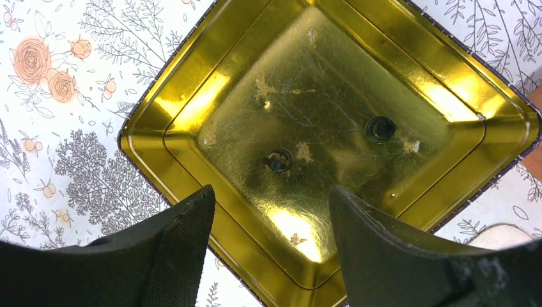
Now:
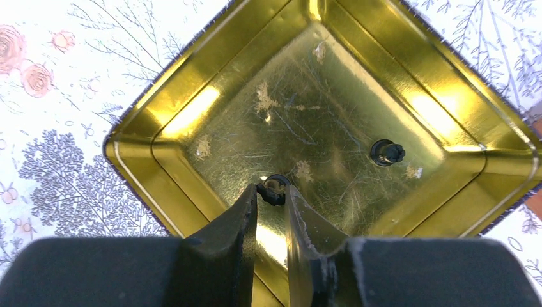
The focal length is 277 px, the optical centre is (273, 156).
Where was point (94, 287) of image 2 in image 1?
on the gripper
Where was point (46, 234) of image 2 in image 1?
[82, 223]
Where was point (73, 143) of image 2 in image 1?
[97, 141]
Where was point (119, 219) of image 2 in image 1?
[141, 207]
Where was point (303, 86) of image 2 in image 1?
[298, 70]
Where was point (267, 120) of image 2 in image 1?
[266, 106]
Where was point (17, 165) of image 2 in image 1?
[53, 163]
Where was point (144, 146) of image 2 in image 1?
[157, 139]
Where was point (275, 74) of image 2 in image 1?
[270, 62]
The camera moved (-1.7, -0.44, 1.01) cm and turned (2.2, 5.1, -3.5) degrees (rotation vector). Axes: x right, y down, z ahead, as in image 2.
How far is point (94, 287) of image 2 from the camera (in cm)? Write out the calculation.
In image 1: it moves with the camera, so can't triangulate
Estimated depth: about 3.0 cm
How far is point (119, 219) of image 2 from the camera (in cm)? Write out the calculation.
In image 1: (141, 207)
Lens distortion: small
Corrected for the turn = (141, 207) rotated by (-2.2, -5.1, 3.5) degrees = (105, 211)
Parallax in x = 105 - 119 = -14 px
Pixels from centre = 105 - 273 = -168 px
Depth = (focal length * move right - pixels from centre * move ahead) / parallax = (277 * (-1.7) - (-168) * 1.01) / (-14) = (-470.9 - (-169.68)) / (-14) = -301.22 / (-14) = 21.5 cm
